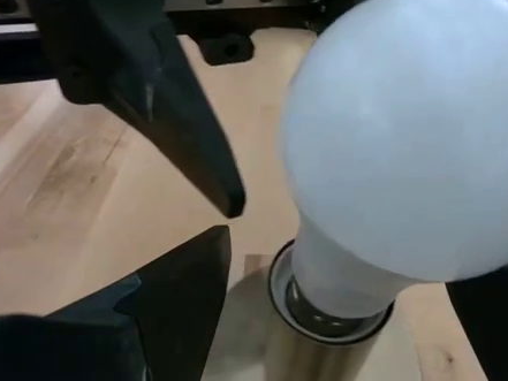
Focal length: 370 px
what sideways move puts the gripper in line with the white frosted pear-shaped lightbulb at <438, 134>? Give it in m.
right by 0.011

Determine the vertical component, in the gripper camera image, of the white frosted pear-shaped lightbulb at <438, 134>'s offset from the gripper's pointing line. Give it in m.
up by 0.041

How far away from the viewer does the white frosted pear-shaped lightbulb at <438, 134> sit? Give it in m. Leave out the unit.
0.057

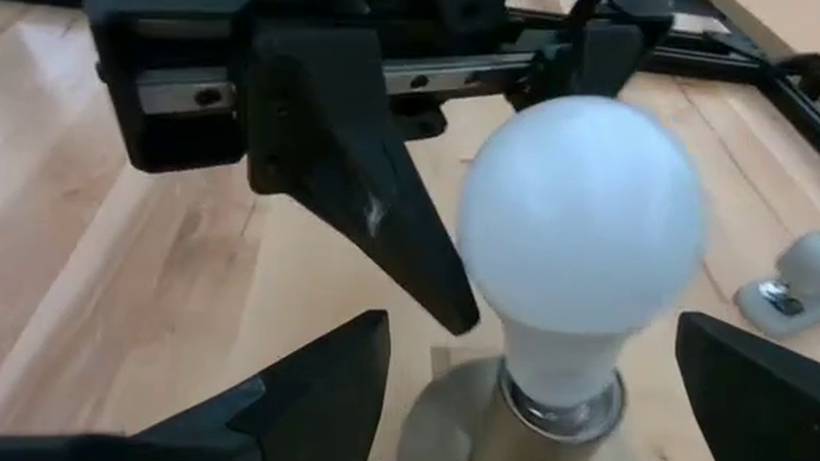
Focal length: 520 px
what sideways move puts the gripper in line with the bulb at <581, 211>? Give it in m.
right by 0.007

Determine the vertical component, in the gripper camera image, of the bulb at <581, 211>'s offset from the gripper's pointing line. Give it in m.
up by 0.028

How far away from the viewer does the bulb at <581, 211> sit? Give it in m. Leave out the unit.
0.092

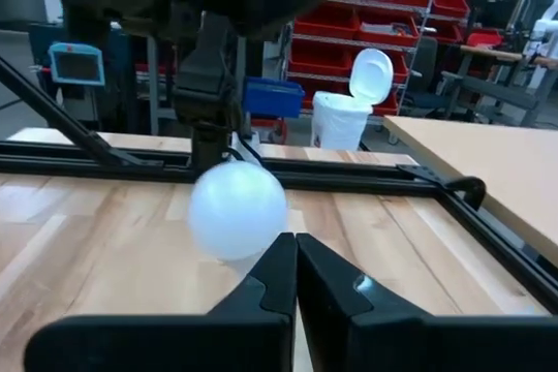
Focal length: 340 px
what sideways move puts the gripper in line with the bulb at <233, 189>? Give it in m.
left by 0.027

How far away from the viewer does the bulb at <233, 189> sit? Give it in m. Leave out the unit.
0.187

